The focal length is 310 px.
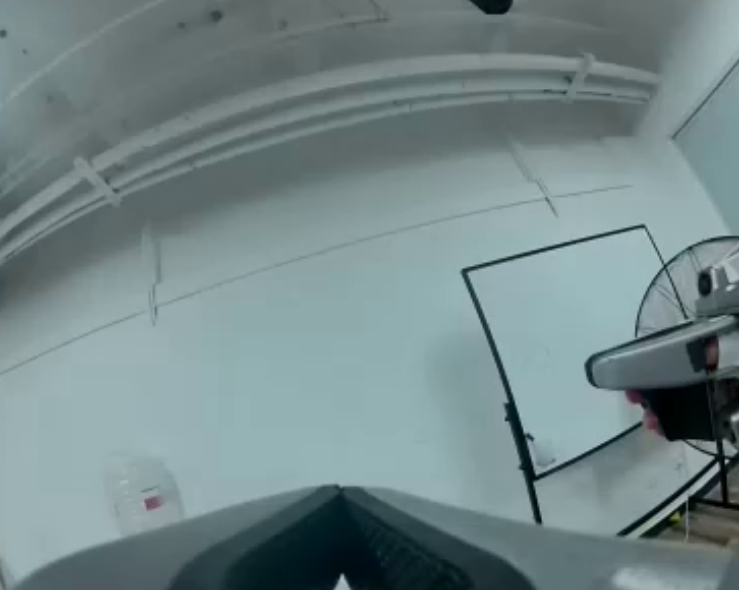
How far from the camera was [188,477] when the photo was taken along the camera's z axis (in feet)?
4.011

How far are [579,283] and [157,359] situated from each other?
2.157m

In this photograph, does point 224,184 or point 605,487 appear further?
point 224,184

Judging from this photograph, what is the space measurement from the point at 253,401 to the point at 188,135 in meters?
1.409

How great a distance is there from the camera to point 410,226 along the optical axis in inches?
68.22

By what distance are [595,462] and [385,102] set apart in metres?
2.189

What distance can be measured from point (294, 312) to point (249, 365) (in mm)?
356

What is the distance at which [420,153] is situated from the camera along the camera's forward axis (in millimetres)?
1940

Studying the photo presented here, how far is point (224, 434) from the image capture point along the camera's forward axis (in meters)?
1.312

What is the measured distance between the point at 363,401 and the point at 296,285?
2.274 ft

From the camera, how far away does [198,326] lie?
1504 mm

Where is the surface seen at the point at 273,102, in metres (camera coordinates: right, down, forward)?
(-0.432, -0.931, 1.326)

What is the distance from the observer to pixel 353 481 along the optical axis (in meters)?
1.261

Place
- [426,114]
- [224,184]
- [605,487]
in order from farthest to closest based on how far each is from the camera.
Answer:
[426,114], [224,184], [605,487]

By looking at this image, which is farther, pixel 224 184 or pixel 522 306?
pixel 224 184

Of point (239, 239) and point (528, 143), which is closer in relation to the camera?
point (239, 239)

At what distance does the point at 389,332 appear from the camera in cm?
151.5

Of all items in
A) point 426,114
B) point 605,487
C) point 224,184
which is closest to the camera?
point 605,487

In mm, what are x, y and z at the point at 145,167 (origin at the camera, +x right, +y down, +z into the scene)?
(-1152, -709, 1341)

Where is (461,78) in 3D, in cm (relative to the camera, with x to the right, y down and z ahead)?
(52.3, -121.2, 154.9)

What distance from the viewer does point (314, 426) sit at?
1.345 metres

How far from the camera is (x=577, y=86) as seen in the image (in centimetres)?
164.9

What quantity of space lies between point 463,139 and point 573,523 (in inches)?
93.56
